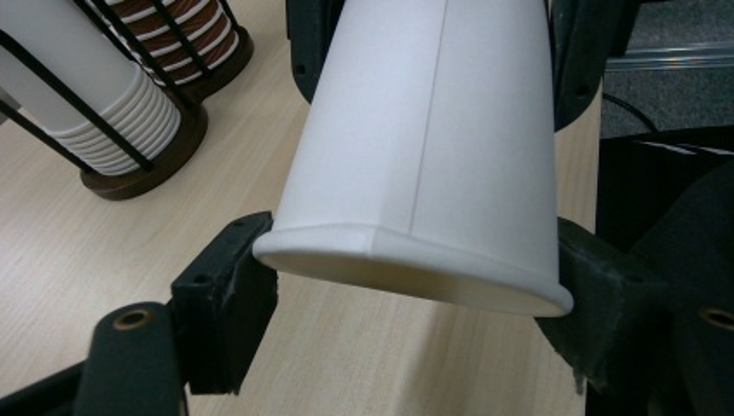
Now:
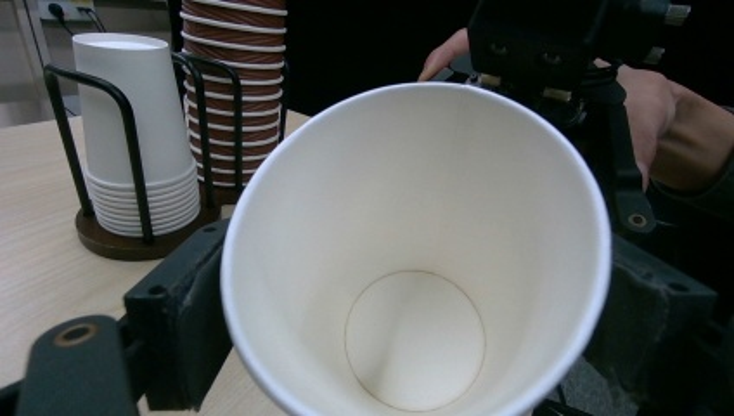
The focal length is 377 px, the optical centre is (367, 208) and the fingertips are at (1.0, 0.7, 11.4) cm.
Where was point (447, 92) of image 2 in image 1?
out of view
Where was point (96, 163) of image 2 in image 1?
[46, 119]
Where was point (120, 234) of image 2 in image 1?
[122, 173]
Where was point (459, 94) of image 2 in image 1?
out of view
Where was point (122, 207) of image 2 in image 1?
[100, 147]
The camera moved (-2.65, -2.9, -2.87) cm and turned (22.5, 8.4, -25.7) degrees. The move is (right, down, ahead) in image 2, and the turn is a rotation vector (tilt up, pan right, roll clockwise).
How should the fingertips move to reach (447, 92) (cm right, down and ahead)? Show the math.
In image 1: out of view, so can't triangulate
Depth ≈ 8.5 cm
Right of the camera = (x - centre x) * depth / focal length = (447 - 367) * 8.5 / 377 = 1.8 cm
Down from the camera = (y - centre y) * depth / focal length = (92 - 208) * 8.5 / 377 = -2.6 cm
Offset = (right, down, depth) - fingertips = (1.8, -2.6, 8.5) - (1.0, 0.7, 11.4) = (0.8, -3.3, -2.9) cm
Between the fingers? no
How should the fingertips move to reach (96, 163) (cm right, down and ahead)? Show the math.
In image 1: (46, 119)
Lens distortion: small
With the camera's turn undone = (46, 119) rotated by (-22.5, -8.4, 25.7) degrees = (19, 114)
Shift in x = 19 - 96 = -77 px
Pixels from centre = 19 - 367 = -348 px
Depth = (focal length * move right - pixels from centre * move ahead) / shift = (377 * (-2.65) - (-348) * (-2.87)) / (-77) = (-999.05 - 998.76) / (-77) = -1997.81 / (-77) = 25.9 cm
Right of the camera ≈ -18.8 cm
Down from the camera ≈ -3.1 cm
Offset = (right, down, depth) - fingertips = (-18.8, -3.1, 25.9) - (1.0, 0.7, 11.4) = (-19.8, -3.8, 14.5) cm
Between the fingers? no
